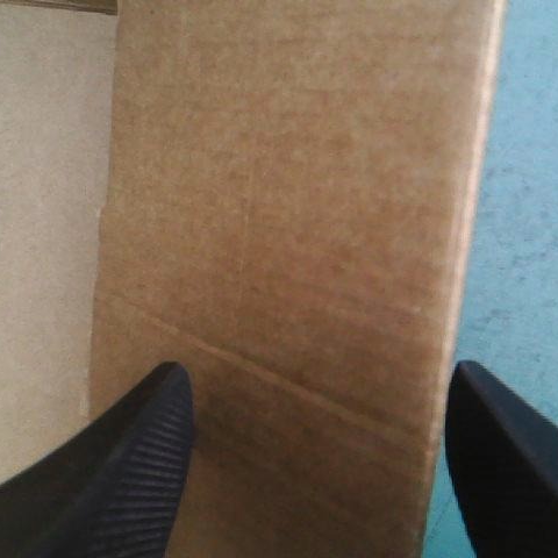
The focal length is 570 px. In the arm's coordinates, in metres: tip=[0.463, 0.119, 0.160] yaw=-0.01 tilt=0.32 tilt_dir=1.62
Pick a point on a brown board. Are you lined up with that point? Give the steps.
Brown board: pixel (299, 140)
Spot straight below the gripper: (315, 403)
Offset right in the picture ≈ -0.005 m
Offset up in the picture ≈ 0.054 m
Picture right, in the arm's axes = (cos(yaw), sin(yaw)) = (cos(-0.01), sin(-0.01)) = (1.000, -0.010)
Picture up, in the arm's axes = (-sin(yaw), cos(yaw)) = (0.010, 1.000)
Move = offset right × picture right + offset up × picture up = -0.005 × (1.000, -0.010) + 0.054 × (0.010, 1.000) = (-0.004, 0.054) m
New position = tip + move = (0.463, 0.119) + (-0.004, 0.054) = (0.459, 0.173) m
Length of the move = √((-0.004)² + 0.054²) = 0.054 m
Lined up (within 0.02 m)? 0.054 ≥ 0.02, so no
